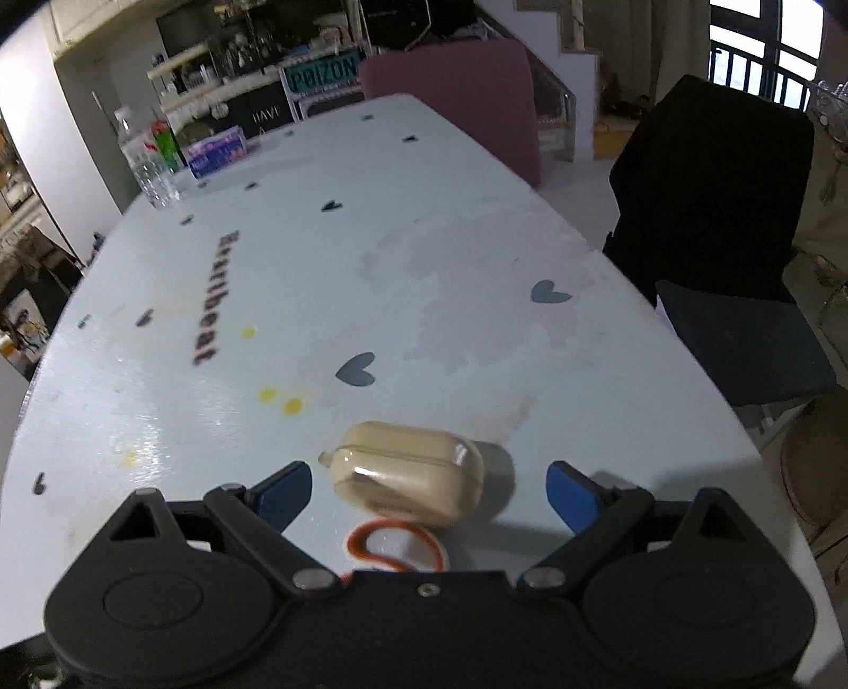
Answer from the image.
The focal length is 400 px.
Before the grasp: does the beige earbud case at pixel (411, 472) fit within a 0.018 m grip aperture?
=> No.
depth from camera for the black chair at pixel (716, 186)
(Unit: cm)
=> Looks like 53.3 cm.
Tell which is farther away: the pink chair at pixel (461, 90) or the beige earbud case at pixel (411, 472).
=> The pink chair, I'd say.
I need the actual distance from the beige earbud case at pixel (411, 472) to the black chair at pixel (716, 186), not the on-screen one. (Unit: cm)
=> They're about 75.1 cm apart.
